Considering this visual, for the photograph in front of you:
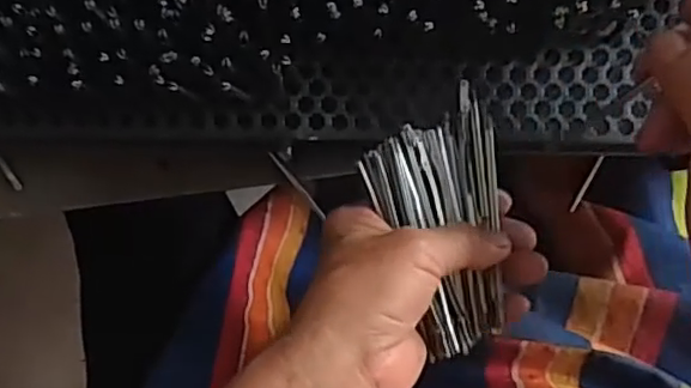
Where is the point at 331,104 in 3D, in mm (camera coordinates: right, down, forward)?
(-7, -45, 370)

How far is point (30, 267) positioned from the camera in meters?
0.992

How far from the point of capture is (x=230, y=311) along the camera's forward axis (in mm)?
471

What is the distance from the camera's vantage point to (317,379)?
0.293 m

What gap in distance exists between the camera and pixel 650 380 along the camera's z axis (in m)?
0.387

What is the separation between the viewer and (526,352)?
15.66 inches

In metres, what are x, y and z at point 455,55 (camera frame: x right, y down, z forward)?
(0.056, -0.070, 0.376)

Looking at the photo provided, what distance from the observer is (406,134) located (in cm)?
34.8

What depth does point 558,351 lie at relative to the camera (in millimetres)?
393

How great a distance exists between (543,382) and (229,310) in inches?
7.92

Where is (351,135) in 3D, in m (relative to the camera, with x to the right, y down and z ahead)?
(0.003, -0.029, 0.369)

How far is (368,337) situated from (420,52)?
0.156 meters

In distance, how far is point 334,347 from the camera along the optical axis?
0.295 m

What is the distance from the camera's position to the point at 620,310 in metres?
0.419
